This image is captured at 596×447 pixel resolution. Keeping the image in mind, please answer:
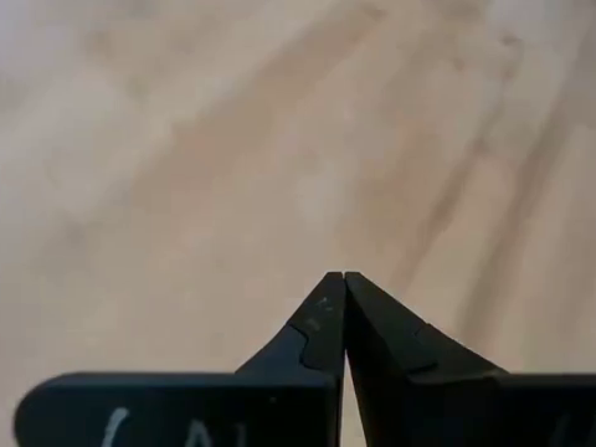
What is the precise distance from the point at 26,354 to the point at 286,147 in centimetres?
20.9

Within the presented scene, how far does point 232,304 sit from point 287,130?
0.14 m

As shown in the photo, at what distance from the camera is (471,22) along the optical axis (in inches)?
16.97

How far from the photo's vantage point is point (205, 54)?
13.10 inches

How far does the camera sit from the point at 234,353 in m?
0.23

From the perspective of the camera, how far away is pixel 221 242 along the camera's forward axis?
10.39 inches

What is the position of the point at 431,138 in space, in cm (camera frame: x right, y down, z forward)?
(11.6, -7.4, 34.5)

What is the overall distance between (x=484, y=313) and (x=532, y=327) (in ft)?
0.13

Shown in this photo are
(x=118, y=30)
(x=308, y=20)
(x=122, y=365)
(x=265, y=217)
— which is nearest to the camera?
(x=122, y=365)

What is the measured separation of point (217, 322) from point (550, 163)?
0.33 m

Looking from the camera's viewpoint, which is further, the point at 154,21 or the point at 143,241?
the point at 154,21

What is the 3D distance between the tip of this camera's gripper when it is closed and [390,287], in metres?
0.18

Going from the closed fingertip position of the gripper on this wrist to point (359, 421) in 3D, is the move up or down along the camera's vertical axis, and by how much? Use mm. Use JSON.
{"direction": "down", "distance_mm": 96}

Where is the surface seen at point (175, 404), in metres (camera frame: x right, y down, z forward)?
(-0.011, 0.016, 0.035)

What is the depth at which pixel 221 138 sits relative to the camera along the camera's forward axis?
300 mm

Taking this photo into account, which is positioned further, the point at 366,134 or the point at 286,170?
the point at 366,134

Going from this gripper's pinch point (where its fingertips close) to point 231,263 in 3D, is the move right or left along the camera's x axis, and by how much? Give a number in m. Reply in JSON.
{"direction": "left", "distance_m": 0.055}

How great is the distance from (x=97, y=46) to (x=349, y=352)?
32.1 centimetres

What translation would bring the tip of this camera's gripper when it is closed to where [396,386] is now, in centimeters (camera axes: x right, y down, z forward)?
(0.3, 0.6, -4.5)

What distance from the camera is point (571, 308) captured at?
0.30 meters

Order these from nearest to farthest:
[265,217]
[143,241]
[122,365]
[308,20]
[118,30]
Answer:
[122,365] < [143,241] < [265,217] < [118,30] < [308,20]

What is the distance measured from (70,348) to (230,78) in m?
0.23

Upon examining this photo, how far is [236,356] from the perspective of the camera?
0.23 meters

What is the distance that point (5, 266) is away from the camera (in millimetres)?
229

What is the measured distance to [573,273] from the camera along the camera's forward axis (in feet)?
1.03

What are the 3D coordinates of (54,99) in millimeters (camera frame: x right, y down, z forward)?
(-171, -87, 284)

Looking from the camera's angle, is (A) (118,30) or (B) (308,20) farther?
(B) (308,20)
